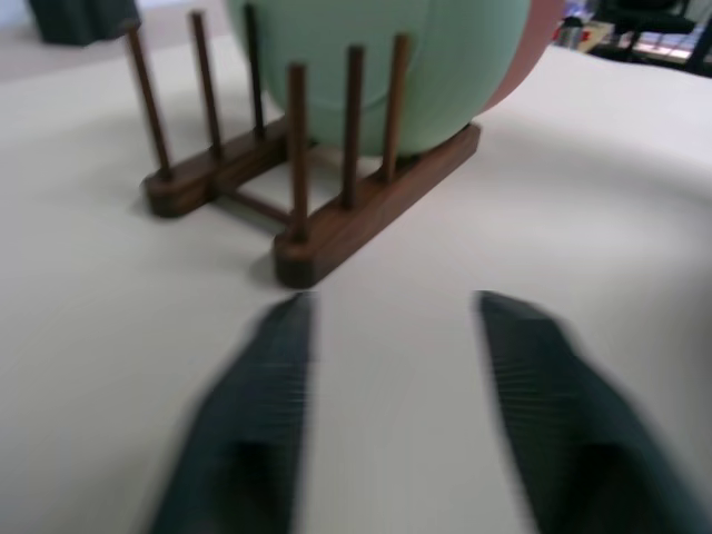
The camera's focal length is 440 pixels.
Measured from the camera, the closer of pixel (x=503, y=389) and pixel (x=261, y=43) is pixel (x=503, y=389).
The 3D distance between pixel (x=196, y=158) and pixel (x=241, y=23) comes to 8.2 cm.
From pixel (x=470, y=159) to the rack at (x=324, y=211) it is 14.9 cm.
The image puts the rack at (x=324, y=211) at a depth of 22.3 cm.
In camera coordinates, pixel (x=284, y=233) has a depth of 20.6 cm.
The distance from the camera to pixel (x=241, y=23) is 25.6 cm.
